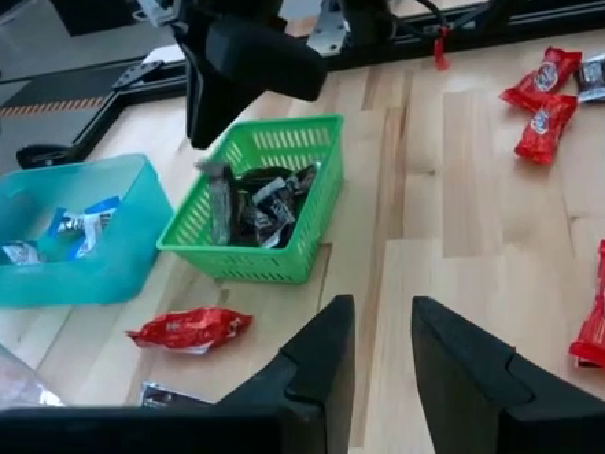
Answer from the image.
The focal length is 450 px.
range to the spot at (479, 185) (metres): 0.352
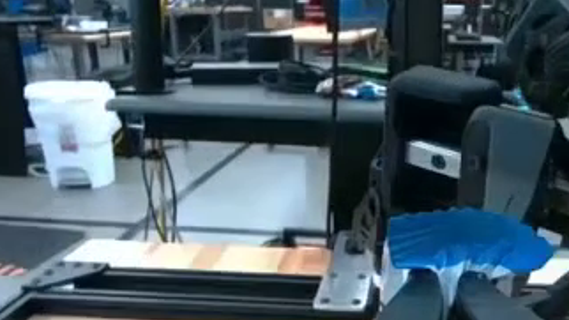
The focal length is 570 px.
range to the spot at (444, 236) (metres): 0.102
